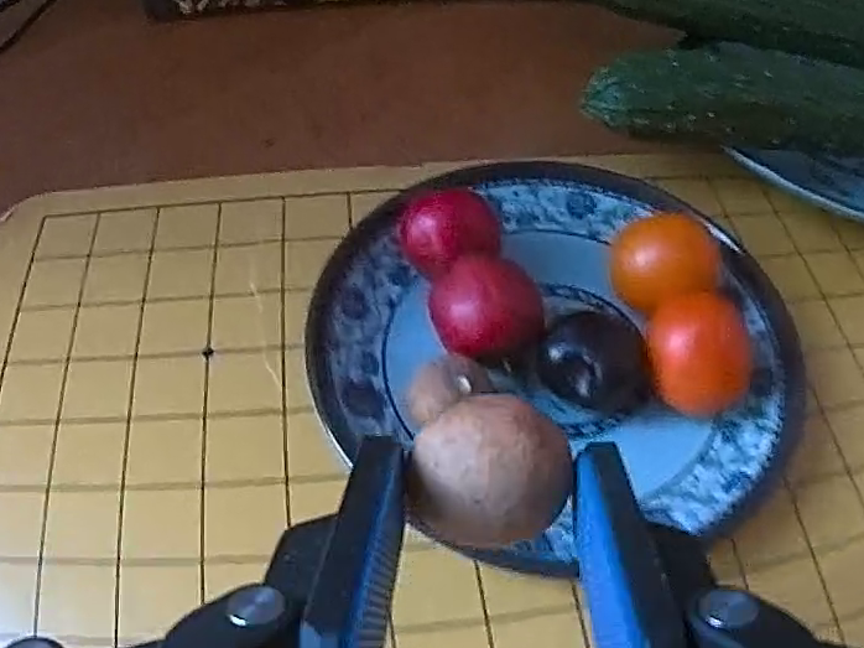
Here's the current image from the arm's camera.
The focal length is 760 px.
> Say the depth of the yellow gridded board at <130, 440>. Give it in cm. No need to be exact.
Roughly 20cm from the viewpoint.
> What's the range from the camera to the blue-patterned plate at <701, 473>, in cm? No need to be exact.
Roughly 20cm.
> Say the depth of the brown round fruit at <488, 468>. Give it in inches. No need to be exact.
Roughly 4in.
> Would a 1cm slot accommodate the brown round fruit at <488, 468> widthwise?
no
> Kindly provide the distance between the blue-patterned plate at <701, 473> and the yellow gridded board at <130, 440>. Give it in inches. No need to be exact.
Straight line: 6in.
